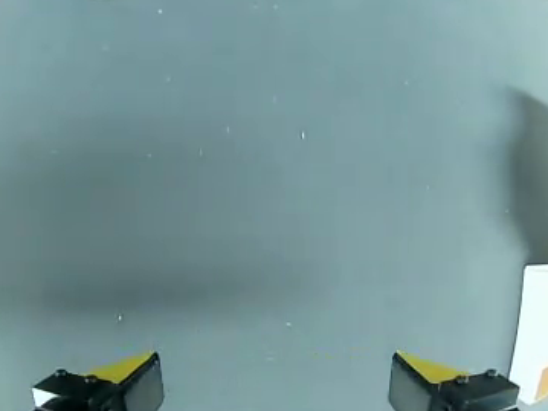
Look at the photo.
Is pixel column 435, row 258 farther from the camera than pixel column 52, row 187?
(A) No
(B) Yes
Answer:
B
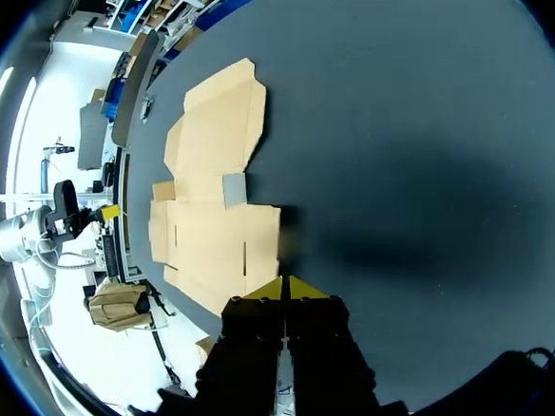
Is pixel column 145, row 289 farther from the camera than pixel column 198, row 303?
(A) No
(B) Yes
Answer:
B
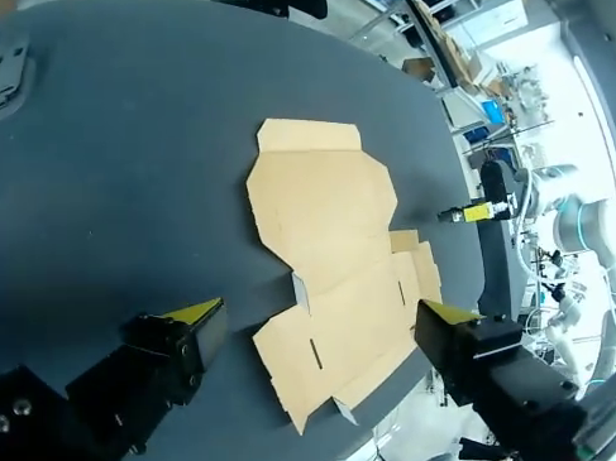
Is the box @ column 329, row 241 farther from the camera than pixel column 186, row 92?
(A) Yes
(B) No
Answer:
A
